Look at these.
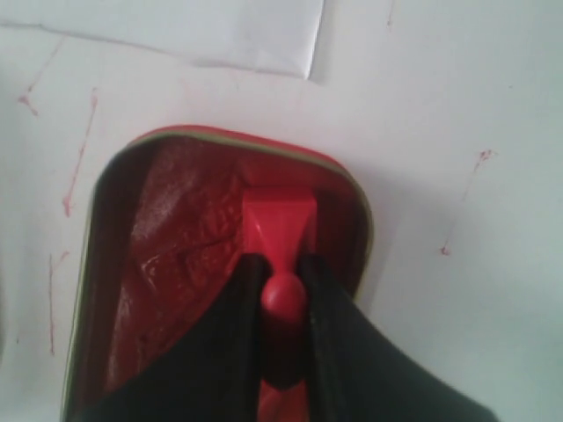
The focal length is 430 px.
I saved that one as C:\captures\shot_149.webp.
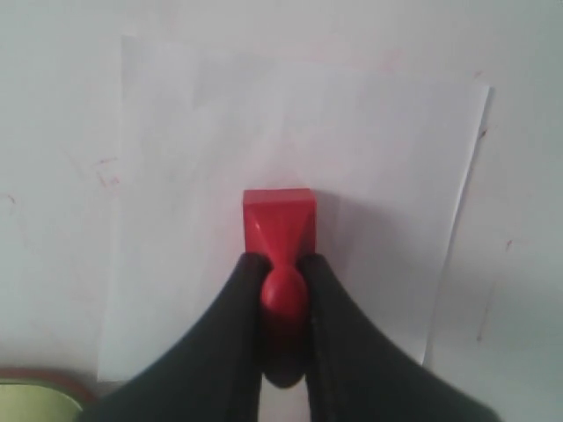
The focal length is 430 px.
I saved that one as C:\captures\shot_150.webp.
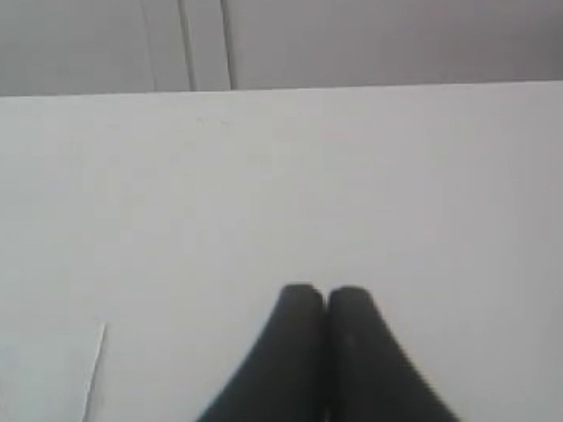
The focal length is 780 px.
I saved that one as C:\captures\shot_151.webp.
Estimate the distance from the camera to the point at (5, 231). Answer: ~58.0 cm.
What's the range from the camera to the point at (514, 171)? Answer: ~58.2 cm.
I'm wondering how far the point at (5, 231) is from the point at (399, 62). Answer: ~46.3 cm.
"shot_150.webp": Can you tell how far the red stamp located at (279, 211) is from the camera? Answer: ~11.4 cm.
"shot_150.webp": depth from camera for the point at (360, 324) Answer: ~8.3 cm.
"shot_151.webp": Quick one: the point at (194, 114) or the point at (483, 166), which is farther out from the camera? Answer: The point at (194, 114).
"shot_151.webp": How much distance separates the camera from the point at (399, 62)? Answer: ~85.2 cm.
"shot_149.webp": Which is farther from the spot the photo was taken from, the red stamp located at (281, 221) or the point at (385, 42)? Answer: The point at (385, 42).
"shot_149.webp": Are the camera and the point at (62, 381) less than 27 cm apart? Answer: Yep.
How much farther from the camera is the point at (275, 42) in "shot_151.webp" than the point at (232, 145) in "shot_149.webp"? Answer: 71.9 cm.
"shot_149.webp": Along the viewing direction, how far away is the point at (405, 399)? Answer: ~6.4 cm.
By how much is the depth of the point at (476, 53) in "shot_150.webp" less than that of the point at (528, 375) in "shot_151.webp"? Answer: 29.2 cm.
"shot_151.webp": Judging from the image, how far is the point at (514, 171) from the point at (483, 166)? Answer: ~2.4 cm.
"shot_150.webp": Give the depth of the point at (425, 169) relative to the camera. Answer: ~13.0 cm.
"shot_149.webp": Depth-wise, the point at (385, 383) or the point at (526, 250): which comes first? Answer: The point at (385, 383).
